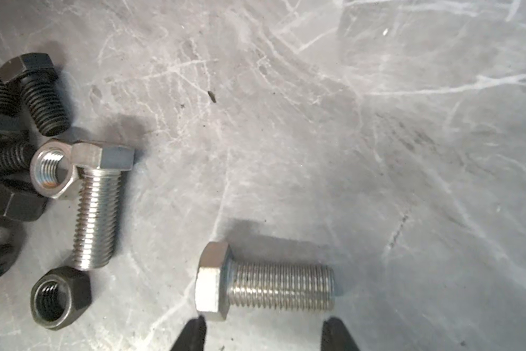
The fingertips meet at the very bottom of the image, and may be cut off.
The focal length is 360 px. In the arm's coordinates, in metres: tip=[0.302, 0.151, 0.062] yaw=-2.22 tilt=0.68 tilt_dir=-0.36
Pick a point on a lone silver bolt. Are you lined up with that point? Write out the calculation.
Lone silver bolt: pixel (265, 285)
Going straight down, the gripper lands at: (281, 303)
Error right in the image ~ -0.006 m
Error up in the image ~ 0.006 m
Image right, in the arm's axes = (cos(yaw), sin(yaw)) = (cos(-2.22), sin(-2.22)) = (-0.605, -0.797)
Image up, in the arm's axes = (-sin(yaw), cos(yaw)) = (0.797, -0.605)
Move = error right * image right + error up * image up = -0.006 * (-0.605, -0.797) + 0.006 * (0.797, -0.605) = (0.008, 0.001) m
Goal = tip + move = (0.302, 0.151) + (0.008, 0.001) = (0.310, 0.152) m
Length of the move = sqrt(0.008**2 + 0.001**2) = 0.008 m
Lined up (within 0.02 m)? 0.008 < 0.02, so yes
